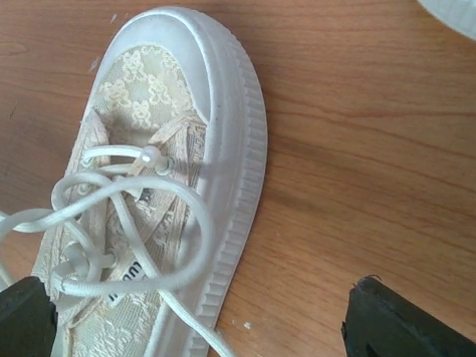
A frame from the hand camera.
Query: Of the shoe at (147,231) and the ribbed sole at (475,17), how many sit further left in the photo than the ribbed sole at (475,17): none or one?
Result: one
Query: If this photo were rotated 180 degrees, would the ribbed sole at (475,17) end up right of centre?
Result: no
